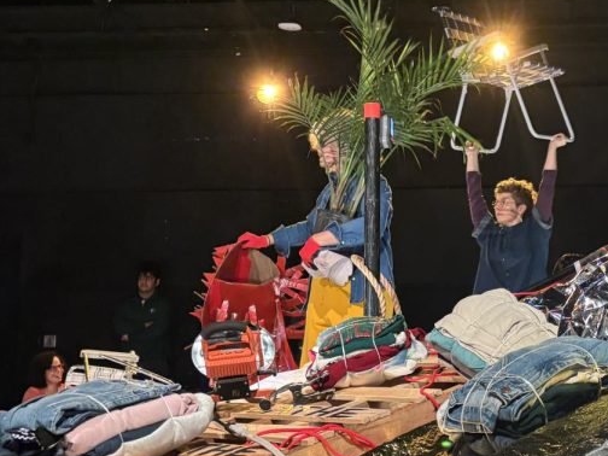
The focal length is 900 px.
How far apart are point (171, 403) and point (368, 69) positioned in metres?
2.11

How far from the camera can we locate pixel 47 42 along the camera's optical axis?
916cm

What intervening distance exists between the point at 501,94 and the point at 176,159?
3.07 meters

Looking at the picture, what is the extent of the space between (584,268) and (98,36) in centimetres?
696

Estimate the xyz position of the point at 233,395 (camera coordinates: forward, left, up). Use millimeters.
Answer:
(2919, 213, -529)

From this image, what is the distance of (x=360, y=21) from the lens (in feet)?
12.6

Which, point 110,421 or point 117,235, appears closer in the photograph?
point 110,421

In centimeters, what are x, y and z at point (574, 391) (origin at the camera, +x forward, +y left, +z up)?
(209, -65, -40)

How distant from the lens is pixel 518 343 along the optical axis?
277 centimetres

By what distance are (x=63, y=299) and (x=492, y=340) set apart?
6.68m

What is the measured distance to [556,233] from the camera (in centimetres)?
796

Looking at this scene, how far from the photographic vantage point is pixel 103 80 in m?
8.88

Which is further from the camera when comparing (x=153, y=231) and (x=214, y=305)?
(x=153, y=231)

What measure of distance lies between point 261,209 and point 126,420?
659 centimetres

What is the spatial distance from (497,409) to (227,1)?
22.4 feet

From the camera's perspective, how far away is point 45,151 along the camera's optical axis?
9.00 meters

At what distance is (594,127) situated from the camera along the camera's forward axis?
314 inches

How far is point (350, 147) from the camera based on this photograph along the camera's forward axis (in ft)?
13.4

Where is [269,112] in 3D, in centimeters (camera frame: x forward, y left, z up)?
(824, 28, 103)

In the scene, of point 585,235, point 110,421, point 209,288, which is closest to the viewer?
point 110,421

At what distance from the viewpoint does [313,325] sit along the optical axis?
3860 mm

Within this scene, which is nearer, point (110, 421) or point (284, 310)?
point (110, 421)

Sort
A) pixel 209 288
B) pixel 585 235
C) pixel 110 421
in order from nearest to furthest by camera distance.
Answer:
pixel 110 421
pixel 209 288
pixel 585 235
